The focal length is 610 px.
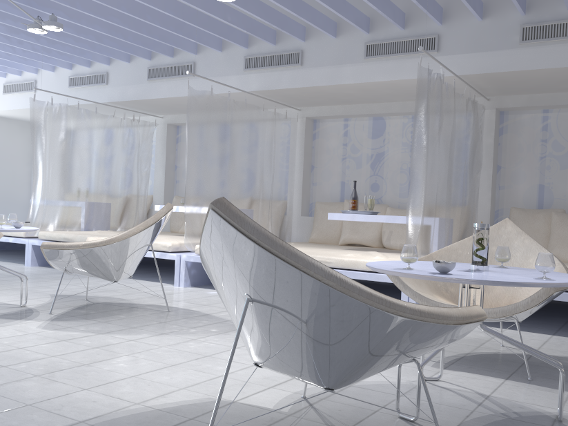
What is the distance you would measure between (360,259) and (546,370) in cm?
189

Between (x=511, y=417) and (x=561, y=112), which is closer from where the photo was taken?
(x=511, y=417)

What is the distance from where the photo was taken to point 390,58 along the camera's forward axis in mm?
5689

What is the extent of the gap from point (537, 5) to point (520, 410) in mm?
3807

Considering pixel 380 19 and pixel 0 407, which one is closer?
pixel 0 407

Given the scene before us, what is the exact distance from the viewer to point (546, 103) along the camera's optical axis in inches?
232

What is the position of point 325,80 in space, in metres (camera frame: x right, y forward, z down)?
(0.41, 6.05, -1.30)

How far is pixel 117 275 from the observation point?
407 centimetres

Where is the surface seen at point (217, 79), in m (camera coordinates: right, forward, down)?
(-0.73, 6.75, -1.47)

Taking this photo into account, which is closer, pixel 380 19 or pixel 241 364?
pixel 241 364

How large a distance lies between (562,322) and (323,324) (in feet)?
11.8

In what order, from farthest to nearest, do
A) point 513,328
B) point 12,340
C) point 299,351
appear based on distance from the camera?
point 513,328
point 12,340
point 299,351

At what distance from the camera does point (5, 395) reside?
2.25 m

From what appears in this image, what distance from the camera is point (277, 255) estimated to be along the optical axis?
5.33 ft

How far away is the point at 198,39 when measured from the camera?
6394 millimetres

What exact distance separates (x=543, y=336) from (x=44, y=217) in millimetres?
5394

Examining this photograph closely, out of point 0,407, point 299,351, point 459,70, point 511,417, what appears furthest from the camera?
point 459,70

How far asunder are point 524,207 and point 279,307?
5088 millimetres

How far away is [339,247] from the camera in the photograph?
6323 millimetres

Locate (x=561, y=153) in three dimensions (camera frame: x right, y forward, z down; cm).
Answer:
(272, 600, -58)

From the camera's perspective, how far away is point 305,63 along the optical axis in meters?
6.17

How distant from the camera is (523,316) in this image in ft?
9.99

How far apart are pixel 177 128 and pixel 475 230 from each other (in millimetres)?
6727
